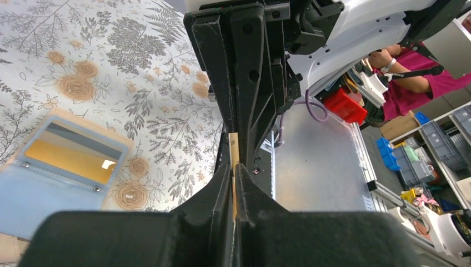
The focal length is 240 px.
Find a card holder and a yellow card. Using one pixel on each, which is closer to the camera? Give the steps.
Card holder: pixel (34, 194), depth ≈ 23.8 cm
Yellow card: pixel (69, 158), depth ≈ 27.3 cm
Depths: 23.8 < 27.3
Closer: card holder
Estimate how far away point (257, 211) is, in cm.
7.7
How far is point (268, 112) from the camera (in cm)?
22.8
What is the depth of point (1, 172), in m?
0.239
